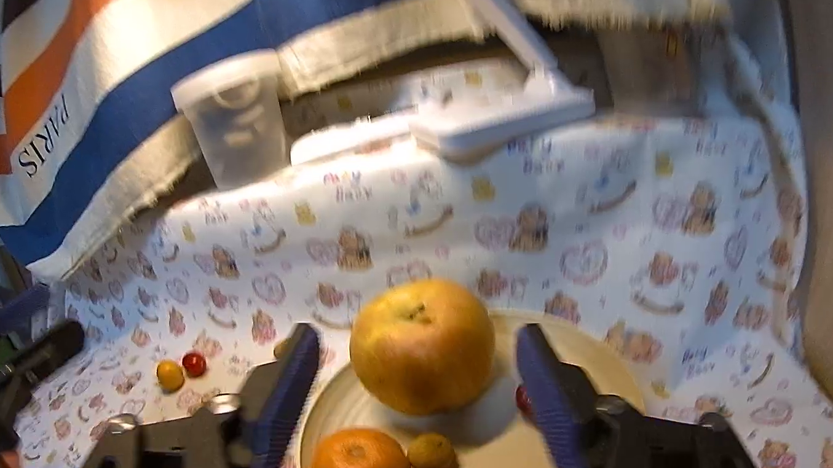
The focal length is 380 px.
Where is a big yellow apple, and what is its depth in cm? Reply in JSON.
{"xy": [423, 336], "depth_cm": 18.7}
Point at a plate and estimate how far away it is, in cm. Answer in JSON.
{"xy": [498, 447], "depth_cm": 18.7}
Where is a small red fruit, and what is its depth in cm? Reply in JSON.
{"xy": [195, 364], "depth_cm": 29.5}
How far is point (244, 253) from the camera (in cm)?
30.7
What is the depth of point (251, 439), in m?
0.065
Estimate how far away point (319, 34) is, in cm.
27.5
